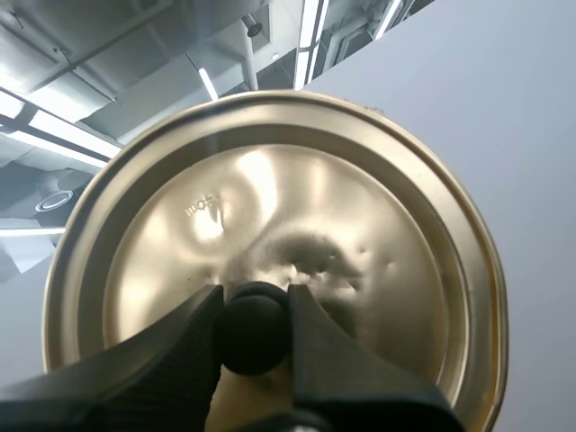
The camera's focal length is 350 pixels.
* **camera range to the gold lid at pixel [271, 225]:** 158 mm
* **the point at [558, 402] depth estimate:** 397 mm
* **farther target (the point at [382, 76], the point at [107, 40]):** The point at [107, 40]
